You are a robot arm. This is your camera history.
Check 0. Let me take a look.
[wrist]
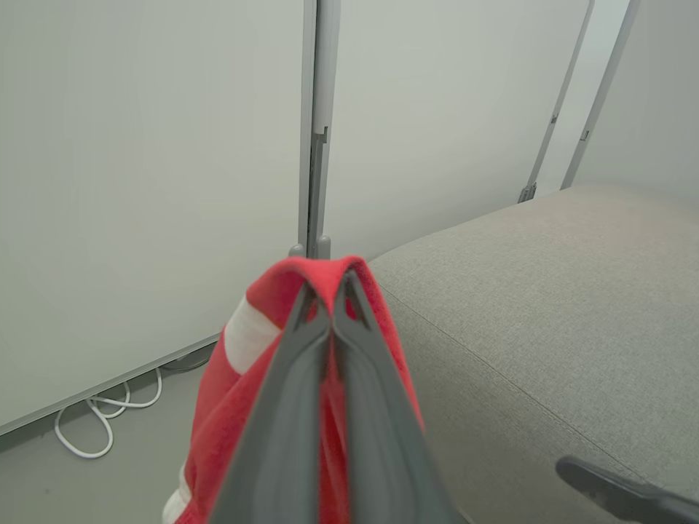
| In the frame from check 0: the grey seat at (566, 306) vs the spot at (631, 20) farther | The spot at (631, 20) |
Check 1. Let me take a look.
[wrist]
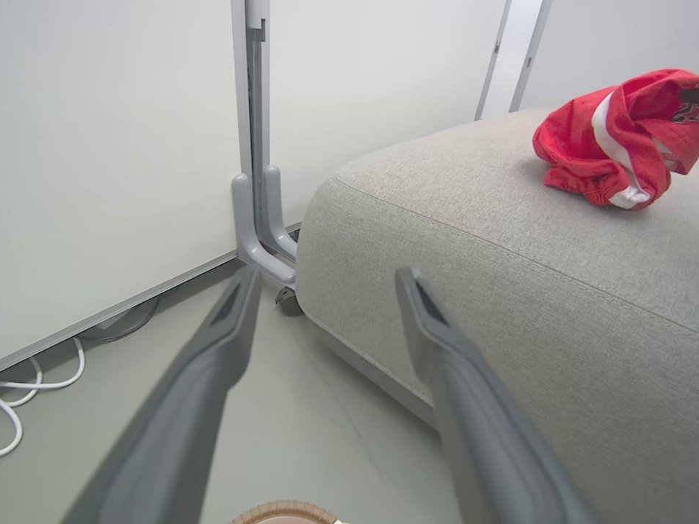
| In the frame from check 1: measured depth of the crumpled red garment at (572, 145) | 37.4 cm |
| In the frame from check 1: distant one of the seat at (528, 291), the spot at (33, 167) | The spot at (33, 167) |
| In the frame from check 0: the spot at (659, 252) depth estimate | 63.2 cm |
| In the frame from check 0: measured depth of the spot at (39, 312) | 52.5 cm |
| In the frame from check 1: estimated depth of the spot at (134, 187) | 52.8 cm |
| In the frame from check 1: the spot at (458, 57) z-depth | 112.3 cm |
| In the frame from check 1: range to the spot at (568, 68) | 115.1 cm |
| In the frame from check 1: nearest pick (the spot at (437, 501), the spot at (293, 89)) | The spot at (437, 501) |
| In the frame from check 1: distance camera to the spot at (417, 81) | 100.4 cm |
